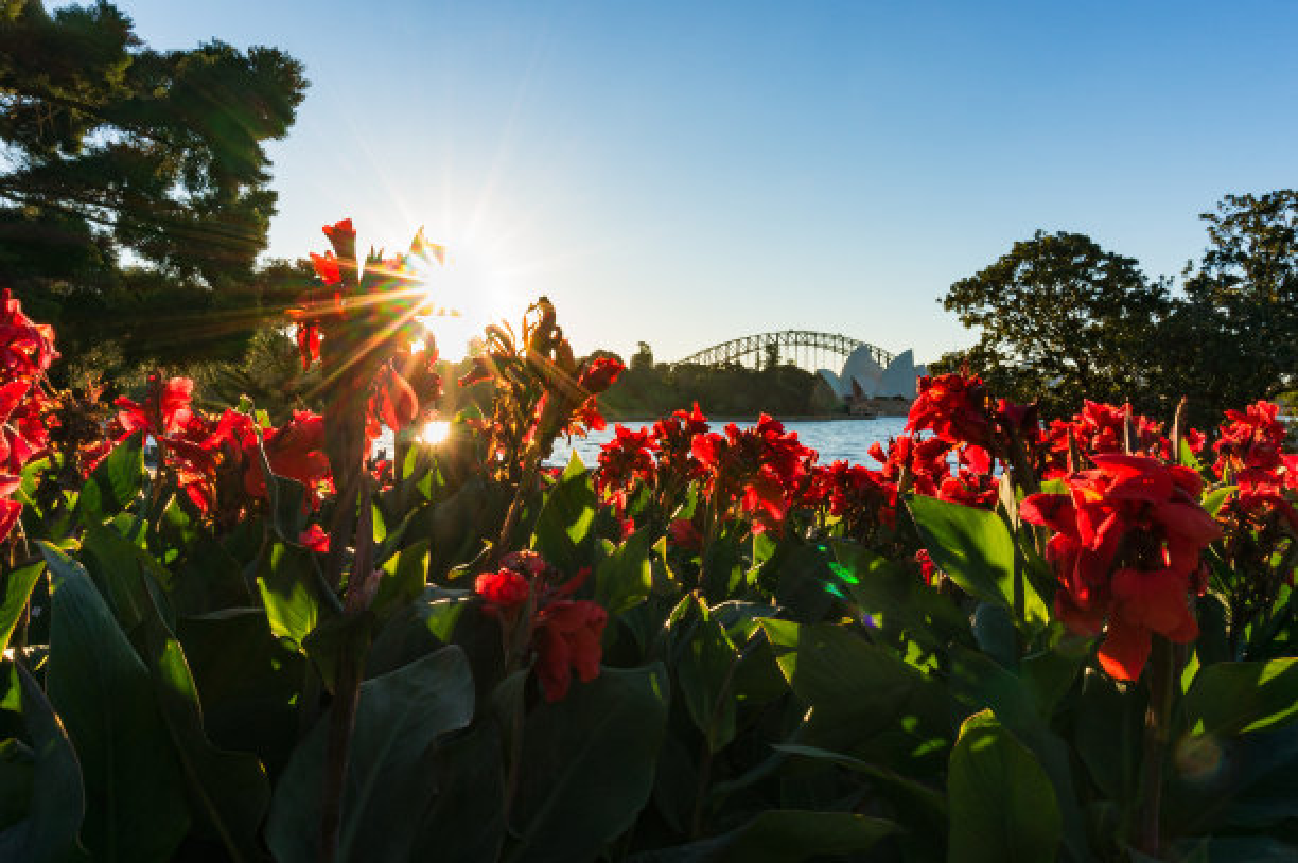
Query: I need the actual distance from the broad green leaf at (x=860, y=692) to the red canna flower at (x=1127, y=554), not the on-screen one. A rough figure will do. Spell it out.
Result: Twenty-three centimetres.
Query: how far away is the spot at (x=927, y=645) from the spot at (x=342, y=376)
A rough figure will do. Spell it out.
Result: Forty-nine centimetres.
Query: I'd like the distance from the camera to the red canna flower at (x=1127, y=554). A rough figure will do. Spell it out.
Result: Sixty-nine centimetres.
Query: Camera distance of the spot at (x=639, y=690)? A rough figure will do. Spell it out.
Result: Seventy centimetres.
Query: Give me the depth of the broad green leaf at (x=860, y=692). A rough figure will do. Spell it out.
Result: Seventy centimetres.
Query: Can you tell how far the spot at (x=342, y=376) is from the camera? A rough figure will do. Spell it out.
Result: Sixty-eight centimetres.
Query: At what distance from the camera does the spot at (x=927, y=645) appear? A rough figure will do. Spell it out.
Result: Seventy-two centimetres.
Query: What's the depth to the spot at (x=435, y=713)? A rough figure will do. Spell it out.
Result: Sixty-nine centimetres.
